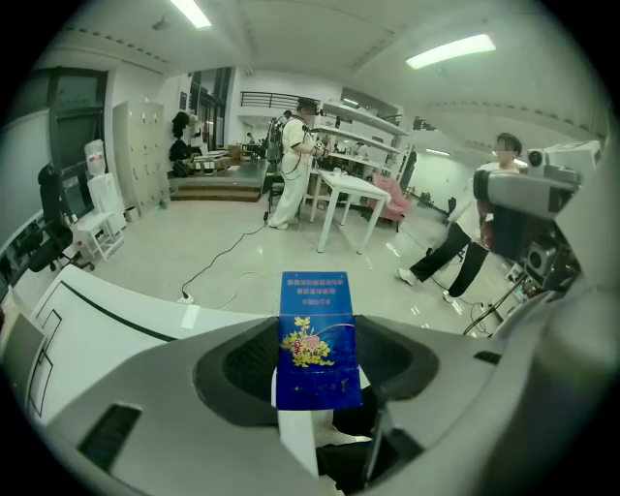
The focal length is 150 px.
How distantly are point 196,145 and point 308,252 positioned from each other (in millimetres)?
4608

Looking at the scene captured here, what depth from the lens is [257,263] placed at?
4.266 feet

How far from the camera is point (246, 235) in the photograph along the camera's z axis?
1.618m

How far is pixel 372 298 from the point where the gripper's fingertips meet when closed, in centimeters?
126.2

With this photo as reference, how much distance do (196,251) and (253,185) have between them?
194.5 centimetres

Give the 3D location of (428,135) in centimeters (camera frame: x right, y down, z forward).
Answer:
(462.2, -455.9, 412.0)

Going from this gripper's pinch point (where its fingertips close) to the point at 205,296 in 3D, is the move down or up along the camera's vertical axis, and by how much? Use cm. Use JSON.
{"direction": "down", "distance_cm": 30.9}

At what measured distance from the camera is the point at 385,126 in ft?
7.186

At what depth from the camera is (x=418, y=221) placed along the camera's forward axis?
139.49 inches

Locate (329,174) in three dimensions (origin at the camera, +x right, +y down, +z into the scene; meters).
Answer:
(0.176, -0.823, 1.546)

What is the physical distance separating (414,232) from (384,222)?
0.719m

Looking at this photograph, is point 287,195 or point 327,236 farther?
point 327,236

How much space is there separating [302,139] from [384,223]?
225.2 cm

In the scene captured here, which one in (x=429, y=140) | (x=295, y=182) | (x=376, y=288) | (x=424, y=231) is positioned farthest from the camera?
(x=429, y=140)

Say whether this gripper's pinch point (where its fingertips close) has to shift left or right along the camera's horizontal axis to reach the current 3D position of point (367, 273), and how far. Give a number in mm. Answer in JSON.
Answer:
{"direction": "right", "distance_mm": 549}

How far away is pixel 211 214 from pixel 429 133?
7633 mm

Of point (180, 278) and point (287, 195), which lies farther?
point (287, 195)

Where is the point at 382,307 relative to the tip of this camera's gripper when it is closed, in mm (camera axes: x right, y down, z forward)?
(570, 457, 1022)

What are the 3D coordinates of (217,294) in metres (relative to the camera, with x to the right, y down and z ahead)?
(-0.716, 0.351, 0.944)

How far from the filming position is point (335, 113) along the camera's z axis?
2.210 metres

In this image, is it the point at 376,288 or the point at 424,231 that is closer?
the point at 376,288

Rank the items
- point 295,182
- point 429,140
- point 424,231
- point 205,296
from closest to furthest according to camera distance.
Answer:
point 205,296
point 295,182
point 424,231
point 429,140

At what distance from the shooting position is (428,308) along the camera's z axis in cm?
118.0

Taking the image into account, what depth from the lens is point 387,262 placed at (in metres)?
1.708

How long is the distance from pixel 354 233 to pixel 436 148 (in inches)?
240.58

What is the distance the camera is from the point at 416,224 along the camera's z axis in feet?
10.689

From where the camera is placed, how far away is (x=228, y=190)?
2.515 metres
